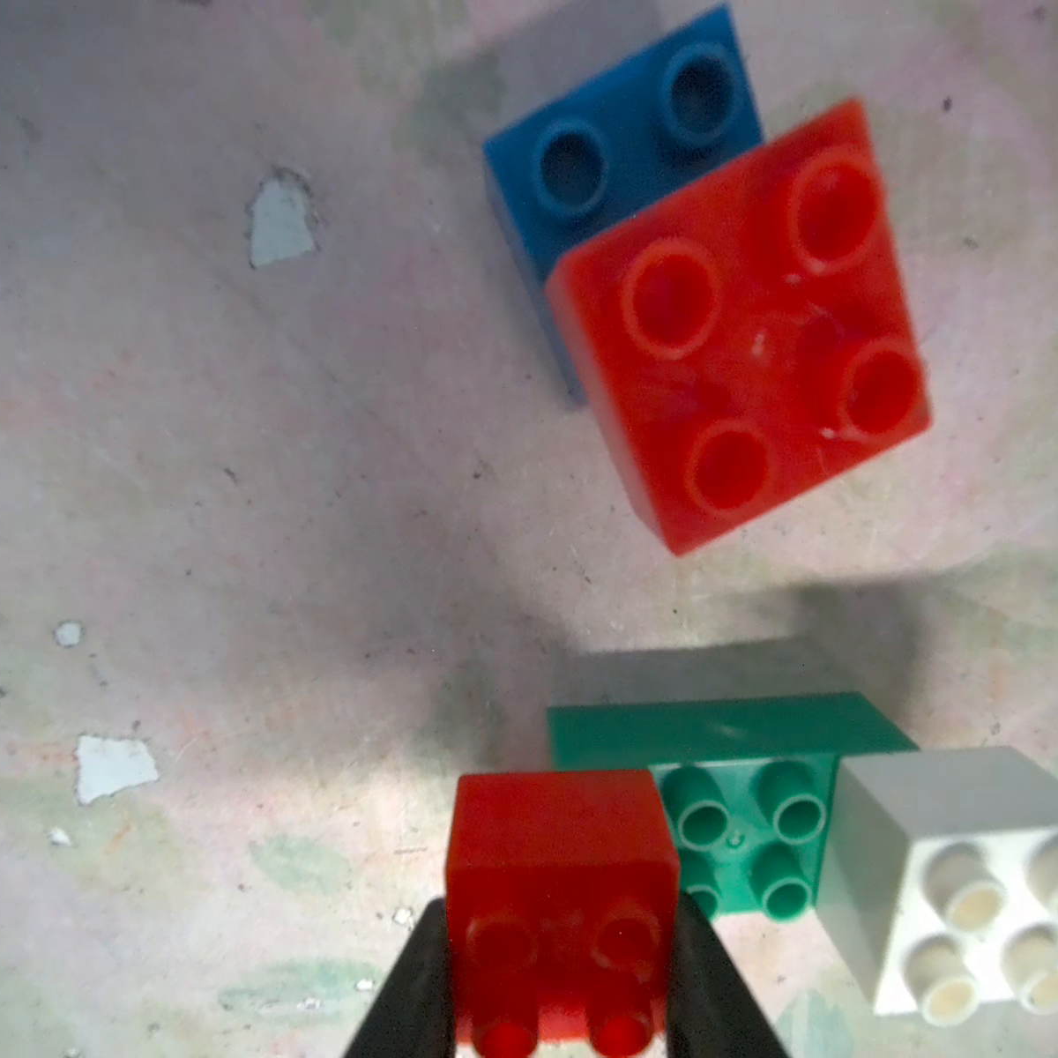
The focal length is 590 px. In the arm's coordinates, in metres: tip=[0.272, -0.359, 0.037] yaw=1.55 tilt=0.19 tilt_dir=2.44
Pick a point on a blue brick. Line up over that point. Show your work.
Blue brick: at (611, 154)
Going straight down, the gripper lands at: (560, 901)
Gap right in the image ~ 0.006 m
Gap up in the image ~ 0.098 m
Image right, in the arm's axes = (cos(yaw), sin(yaw)) = (cos(1.55), sin(1.55)) = (0.021, 1.000)
Image up, in the arm's axes = (-sin(yaw), cos(yaw)) = (-1.000, 0.021)
Move = gap right * image right + gap up * image up = 0.006 * (0.021, 1.000) + 0.098 * (-1.000, 0.021) = (-0.098, 0.008) m
New position = tip + move = (0.272, -0.359) + (-0.098, 0.008) = (0.174, -0.351) m
Distance to move = sqrt((-0.098)**2 + 0.008**2) = 0.098 m
Lined up to begin with (within 0.02 m)? 0.098 >= 0.02, so no
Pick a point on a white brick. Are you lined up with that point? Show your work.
White brick: at (971, 879)
Going straight down, the gripper lands at: (560, 901)
Gap right in the image ~ 0.052 m
Gap up in the image ~ 0.017 m
Image right, in the arm's axes = (cos(yaw), sin(yaw)) = (cos(1.55), sin(1.55)) = (0.021, 1.000)
Image up, in the arm's axes = (-sin(yaw), cos(yaw)) = (-1.000, 0.021)
Move = gap right * image right + gap up * image up = 0.052 * (0.021, 1.000) + 0.017 * (-1.000, 0.021) = (-0.016, 0.052) m
New position = tip + move = (0.272, -0.359) + (-0.016, 0.052) = (0.256, -0.307) m
Distance to move = sqrt((-0.016)**2 + 0.052**2) = 0.054 m
Lined up (within 0.02 m)? 0.054 >= 0.02, so no
